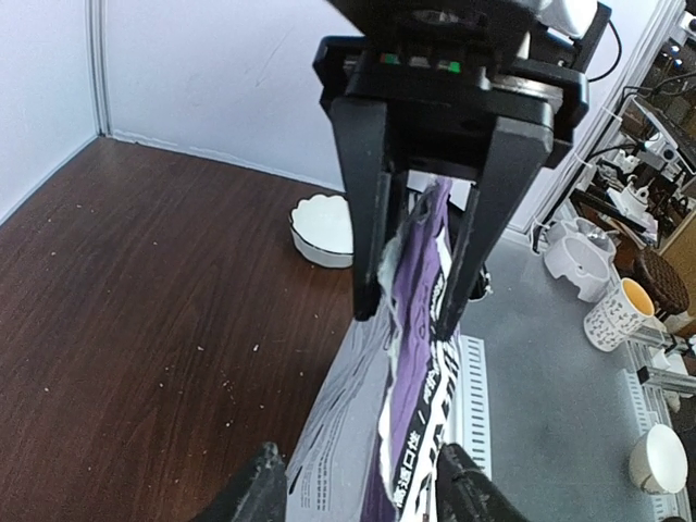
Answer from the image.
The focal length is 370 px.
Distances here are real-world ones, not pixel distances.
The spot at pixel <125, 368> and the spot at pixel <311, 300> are 26.2 cm apart.
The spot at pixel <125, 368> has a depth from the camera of 36.1 cm.
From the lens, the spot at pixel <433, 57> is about 11.3 cm away.
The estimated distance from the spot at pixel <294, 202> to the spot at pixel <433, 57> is 53.7 cm.
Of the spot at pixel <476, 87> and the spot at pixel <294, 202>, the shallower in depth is the spot at pixel <476, 87>.
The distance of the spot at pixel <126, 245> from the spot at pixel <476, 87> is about 53.3 cm.
